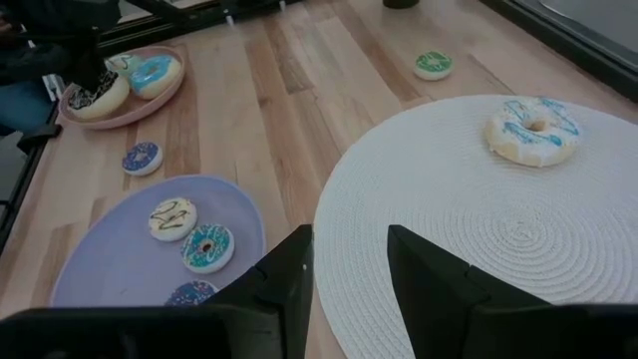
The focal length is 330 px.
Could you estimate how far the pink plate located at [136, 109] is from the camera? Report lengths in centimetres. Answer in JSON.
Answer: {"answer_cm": 48.1}
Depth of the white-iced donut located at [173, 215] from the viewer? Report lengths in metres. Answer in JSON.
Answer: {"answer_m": 0.327}
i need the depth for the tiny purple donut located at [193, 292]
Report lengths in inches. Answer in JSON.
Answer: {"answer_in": 10.8}
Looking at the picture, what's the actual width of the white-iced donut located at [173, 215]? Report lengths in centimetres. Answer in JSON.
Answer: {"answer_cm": 4.9}
